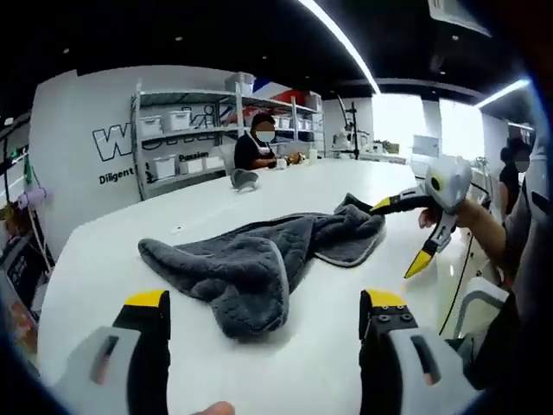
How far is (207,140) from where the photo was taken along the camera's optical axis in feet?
9.05

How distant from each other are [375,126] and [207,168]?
533.9 centimetres

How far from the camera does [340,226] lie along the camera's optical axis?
1.074ft

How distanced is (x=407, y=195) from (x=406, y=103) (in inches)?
246.66

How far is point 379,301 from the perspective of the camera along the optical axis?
0.08 meters

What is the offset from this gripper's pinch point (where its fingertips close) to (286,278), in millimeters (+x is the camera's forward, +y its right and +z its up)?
(67, 19, -26)

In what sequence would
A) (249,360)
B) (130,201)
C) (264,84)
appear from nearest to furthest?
(249,360)
(130,201)
(264,84)

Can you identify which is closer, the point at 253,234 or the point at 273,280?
the point at 273,280

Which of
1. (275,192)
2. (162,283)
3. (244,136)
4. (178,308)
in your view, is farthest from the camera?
(244,136)

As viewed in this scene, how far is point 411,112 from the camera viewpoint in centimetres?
377.4

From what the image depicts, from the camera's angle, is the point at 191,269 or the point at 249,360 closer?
the point at 249,360

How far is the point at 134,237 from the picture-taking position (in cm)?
42.7

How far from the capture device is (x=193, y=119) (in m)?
2.47

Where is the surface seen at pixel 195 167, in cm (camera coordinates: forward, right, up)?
(219.5, -98.8, 55.0)

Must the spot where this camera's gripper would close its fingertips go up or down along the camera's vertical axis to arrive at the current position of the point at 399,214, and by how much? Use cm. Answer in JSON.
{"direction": "up", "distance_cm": 3.5}

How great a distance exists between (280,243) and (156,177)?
7.345 feet

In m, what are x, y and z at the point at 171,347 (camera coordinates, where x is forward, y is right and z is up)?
(0.146, -0.119, -0.165)

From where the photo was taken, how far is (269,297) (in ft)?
0.57

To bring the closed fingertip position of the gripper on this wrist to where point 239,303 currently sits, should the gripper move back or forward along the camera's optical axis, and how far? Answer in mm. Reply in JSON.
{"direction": "forward", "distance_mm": 50}

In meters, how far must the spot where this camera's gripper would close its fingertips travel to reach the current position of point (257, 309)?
0.07

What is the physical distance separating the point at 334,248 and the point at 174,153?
2.73 meters

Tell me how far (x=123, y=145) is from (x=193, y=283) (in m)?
2.58

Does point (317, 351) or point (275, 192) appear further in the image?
point (275, 192)

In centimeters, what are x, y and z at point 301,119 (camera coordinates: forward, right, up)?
(382.9, 69.1, 208.0)

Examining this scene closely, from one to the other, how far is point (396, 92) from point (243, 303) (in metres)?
6.53

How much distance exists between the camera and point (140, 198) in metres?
2.07

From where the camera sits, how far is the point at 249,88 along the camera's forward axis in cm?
250.2
